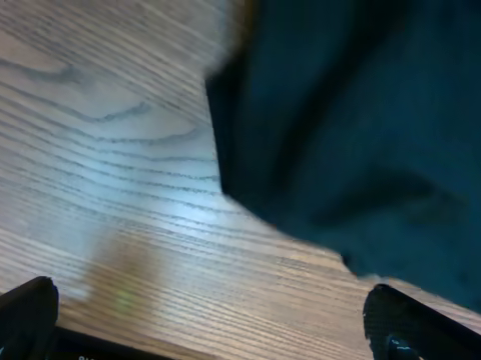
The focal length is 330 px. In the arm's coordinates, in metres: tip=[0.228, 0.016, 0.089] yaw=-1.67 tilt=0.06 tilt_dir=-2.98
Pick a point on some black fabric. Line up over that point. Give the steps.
Black fabric: pixel (371, 99)
Spot straight below the gripper: (209, 152)
Offset right in the picture: about 0.084 m
Offset up in the picture: about 0.030 m
Picture right, in the arm's axes = (cos(yaw), sin(yaw)) = (cos(-1.67), sin(-1.67)) = (-0.099, -0.995)
Picture up, in the arm's axes = (-sin(yaw), cos(yaw)) = (0.995, -0.099)
Move = offset right * picture right + offset up * picture up = 0.084 * (-0.099, -0.995) + 0.030 * (0.995, -0.099) = (0.022, -0.087) m
New position = tip + move = (0.228, 0.016) + (0.022, -0.087) = (0.250, -0.071) m
Length of the move = sqrt(0.022^2 + (-0.087)^2) = 0.090 m
Lined up before moving (within 0.02 m)? 0.090 >= 0.02, so no
